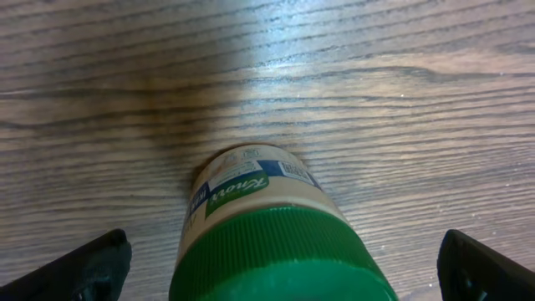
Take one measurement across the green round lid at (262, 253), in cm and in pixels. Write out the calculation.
Actual size ≈ 5.2 cm
Edges: (185, 253), (368, 253)
Size in pixels = 368 − 185 = 183 px
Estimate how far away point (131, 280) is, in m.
0.155
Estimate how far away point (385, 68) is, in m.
0.136
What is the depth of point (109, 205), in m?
0.138
